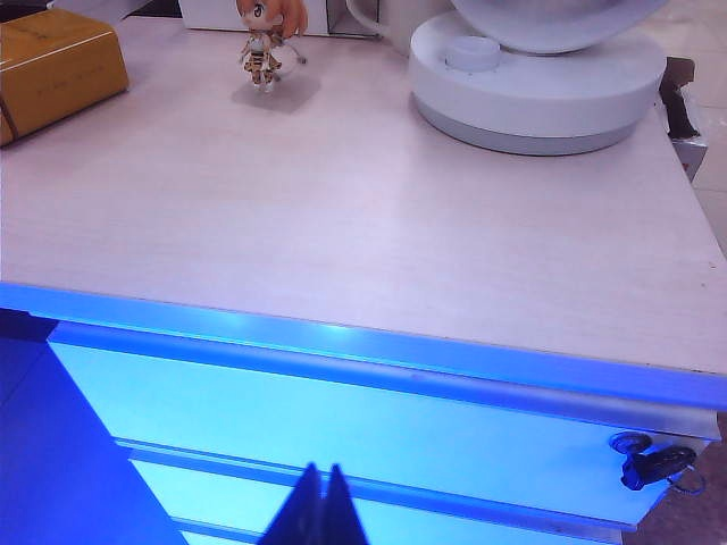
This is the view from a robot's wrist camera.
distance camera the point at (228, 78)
0.511 m
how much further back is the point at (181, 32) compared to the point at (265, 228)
0.267 m
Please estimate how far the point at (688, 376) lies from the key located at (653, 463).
0.068 m
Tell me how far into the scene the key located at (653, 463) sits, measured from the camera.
0.296 m
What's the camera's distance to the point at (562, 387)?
0.279 m
